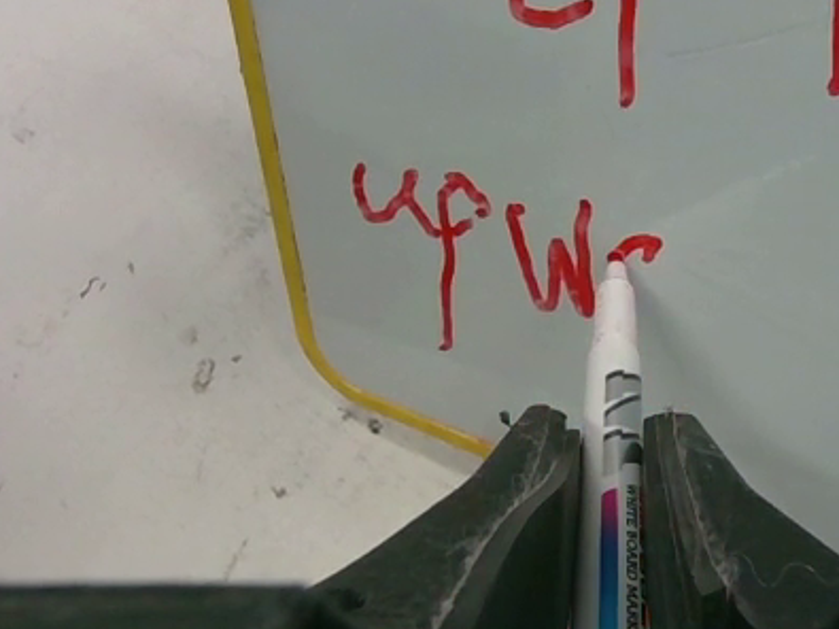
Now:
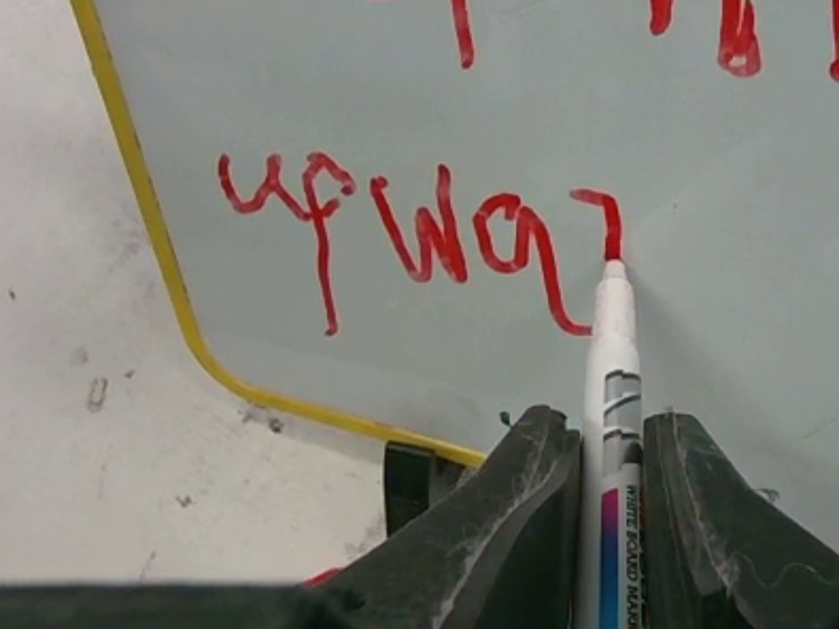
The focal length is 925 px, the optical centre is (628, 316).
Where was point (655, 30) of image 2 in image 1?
[833, 91]
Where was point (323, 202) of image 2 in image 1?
[456, 221]
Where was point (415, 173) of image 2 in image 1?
[554, 204]
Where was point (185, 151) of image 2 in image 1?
[322, 155]
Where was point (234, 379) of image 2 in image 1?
[341, 379]
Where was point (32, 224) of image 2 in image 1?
[156, 198]
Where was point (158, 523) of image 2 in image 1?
[252, 512]
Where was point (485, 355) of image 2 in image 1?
hidden
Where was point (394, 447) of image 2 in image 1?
hidden
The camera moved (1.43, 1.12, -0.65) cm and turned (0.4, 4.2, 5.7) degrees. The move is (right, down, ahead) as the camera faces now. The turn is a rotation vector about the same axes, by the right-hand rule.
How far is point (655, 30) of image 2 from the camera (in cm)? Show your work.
Same point in image 1: (833, 91)
Lens distortion: small
Without the rotation = (833, 91) rotated by (-0.4, -4.2, -5.7) degrees = (740, 85)
Parallax in x = 740 − 655 = 85 px
Pixels from centre = 740 − 628 = 112 px
Depth = (focal length × move right − pixels from centre × move ahead) ÷ parallax = (925 × 1.43 − 112 × (-0.65)) ÷ 85 = (1322.75 − (-72.8)) ÷ 85 = 1395.55 ÷ 85 = 16.4 cm
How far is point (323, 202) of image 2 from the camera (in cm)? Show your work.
Same point in image 1: (456, 221)
Lens distortion: small
Without the rotation = (456, 221) rotated by (-0.4, -4.2, -5.7) degrees = (377, 247)
Parallax in x = 377 − 323 = 54 px
Pixels from centre = 377 − 628 = -251 px
Depth = (focal length × move right − pixels from centre × move ahead) ÷ parallax = (925 × 1.43 − (-251) × (-0.65)) ÷ 54 = (1322.75 − 163.15) ÷ 54 = 1159.6 ÷ 54 = 21.5 cm
